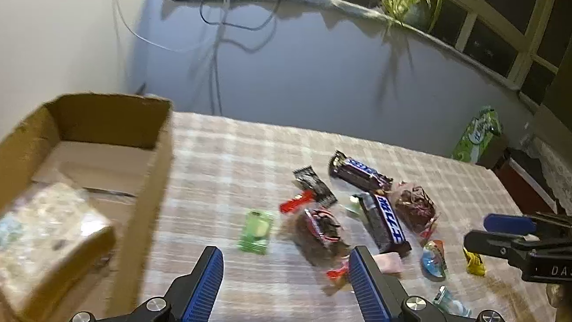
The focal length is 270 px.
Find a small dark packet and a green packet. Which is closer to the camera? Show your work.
Small dark packet: pixel (307, 177), depth ≈ 29.1 cm
Green packet: pixel (258, 221), depth ≈ 23.8 cm
Depths: 23.8 < 29.1
Closer: green packet
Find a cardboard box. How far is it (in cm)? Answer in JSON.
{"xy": [109, 142], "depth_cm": 25.9}
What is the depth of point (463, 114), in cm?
83.4
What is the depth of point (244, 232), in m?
0.23
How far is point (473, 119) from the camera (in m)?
0.84
